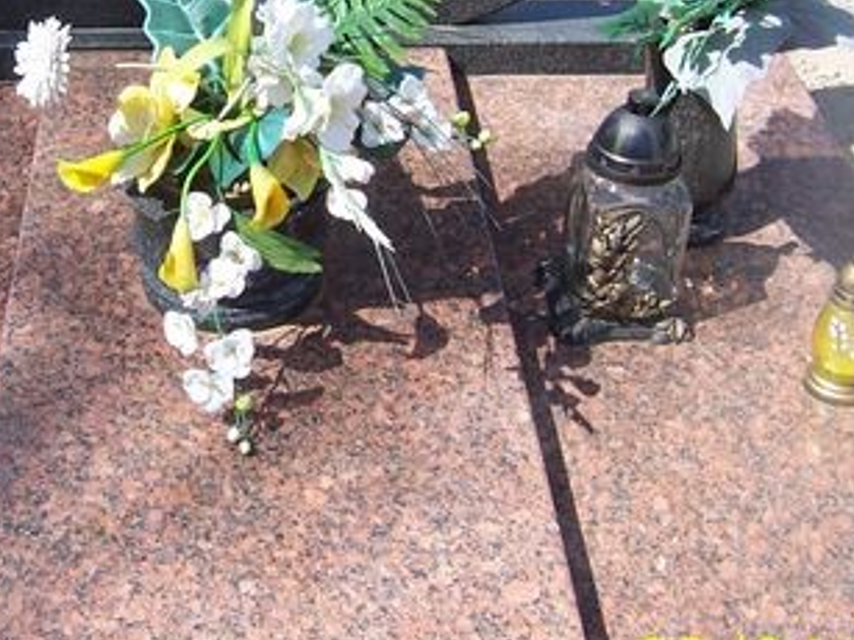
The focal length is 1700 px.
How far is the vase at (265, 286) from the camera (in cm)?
192.1
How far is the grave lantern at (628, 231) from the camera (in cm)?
178.1
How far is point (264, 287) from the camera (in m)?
1.86
